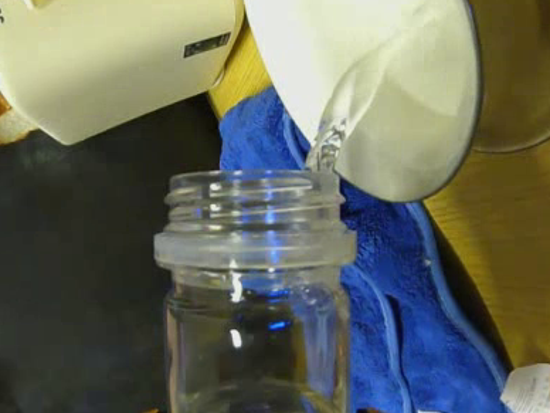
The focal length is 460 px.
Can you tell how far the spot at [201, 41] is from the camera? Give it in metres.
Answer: Around 0.255m
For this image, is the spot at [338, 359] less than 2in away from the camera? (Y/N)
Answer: N
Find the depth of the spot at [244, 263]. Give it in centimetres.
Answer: Around 8.8cm
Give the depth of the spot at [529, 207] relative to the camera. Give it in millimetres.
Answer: Around 163mm
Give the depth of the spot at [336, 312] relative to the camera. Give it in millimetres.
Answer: Around 95mm
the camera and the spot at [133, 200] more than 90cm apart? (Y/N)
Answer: N
